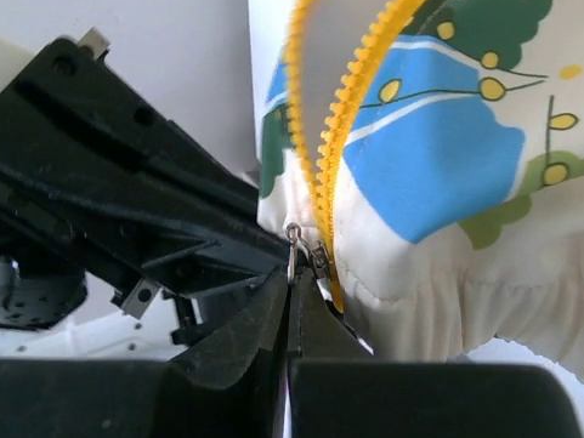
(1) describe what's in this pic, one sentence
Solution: Dark gripper fingers are at a small metal zipper pull on a white fabric item with blue and green patterns and yellow zipper teeth, with a black robot arm or similar mechanism on the left.
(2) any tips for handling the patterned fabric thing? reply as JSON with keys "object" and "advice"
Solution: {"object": "patterned fabric item", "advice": "Hold the cloth steady and taut, move gently, and keep loose folds from getting caught."}
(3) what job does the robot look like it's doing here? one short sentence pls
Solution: It seems to be working a zipper by its metal pull.
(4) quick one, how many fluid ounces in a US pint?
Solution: 16 US fluid ounces
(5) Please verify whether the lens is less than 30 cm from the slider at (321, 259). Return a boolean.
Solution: true
